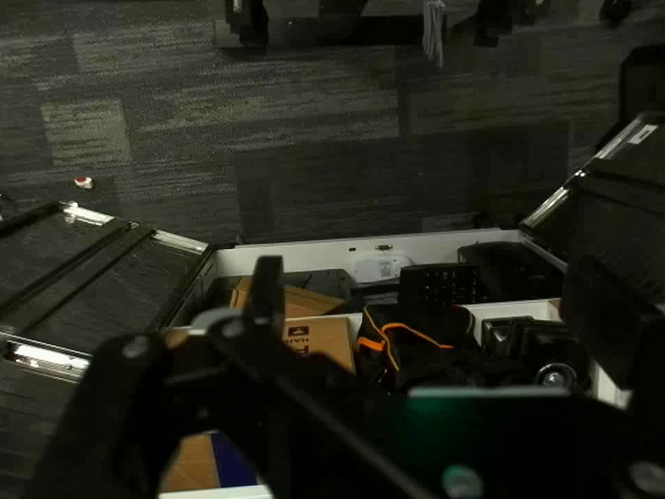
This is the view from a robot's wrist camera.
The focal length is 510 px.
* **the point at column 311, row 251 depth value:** 1417 millimeters
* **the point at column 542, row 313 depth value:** 943 millimeters
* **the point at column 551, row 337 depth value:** 766 millimeters
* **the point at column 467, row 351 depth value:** 807 millimeters
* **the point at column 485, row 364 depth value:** 751 millimeters
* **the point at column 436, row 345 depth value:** 842 millimeters
